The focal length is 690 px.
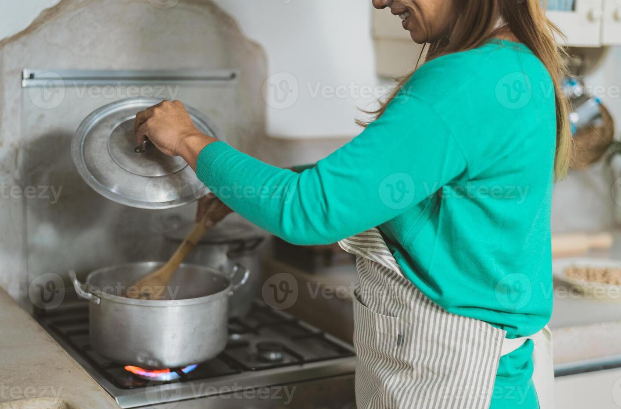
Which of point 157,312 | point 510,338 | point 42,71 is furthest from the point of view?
point 42,71

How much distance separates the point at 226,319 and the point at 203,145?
0.42 meters

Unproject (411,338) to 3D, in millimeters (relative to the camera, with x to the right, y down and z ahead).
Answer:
(131, 173, 883)

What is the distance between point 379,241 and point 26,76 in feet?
2.76

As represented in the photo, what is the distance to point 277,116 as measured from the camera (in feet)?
5.38

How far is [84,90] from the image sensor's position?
1.42 m

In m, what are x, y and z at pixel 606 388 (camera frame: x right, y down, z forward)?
(0.56, 0.35, 1.29)

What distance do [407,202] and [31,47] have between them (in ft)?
3.10

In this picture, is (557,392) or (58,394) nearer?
(58,394)

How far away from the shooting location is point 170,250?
143cm

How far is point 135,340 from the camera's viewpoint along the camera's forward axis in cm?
110

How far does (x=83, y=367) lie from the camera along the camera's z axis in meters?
1.14

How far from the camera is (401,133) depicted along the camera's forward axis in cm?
72

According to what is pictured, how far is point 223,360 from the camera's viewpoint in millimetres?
1208

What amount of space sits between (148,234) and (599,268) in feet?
3.40

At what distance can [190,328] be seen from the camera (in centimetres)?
110

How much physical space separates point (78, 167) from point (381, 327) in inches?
20.7

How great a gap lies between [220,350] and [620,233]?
1457mm

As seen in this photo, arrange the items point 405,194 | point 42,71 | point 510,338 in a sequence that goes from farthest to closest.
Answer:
point 42,71 → point 510,338 → point 405,194

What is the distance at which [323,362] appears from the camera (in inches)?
47.7

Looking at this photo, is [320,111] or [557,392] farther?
[320,111]

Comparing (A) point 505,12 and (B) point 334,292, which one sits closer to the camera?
(A) point 505,12

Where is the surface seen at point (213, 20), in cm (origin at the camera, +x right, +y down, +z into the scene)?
(-22, -41, 152)
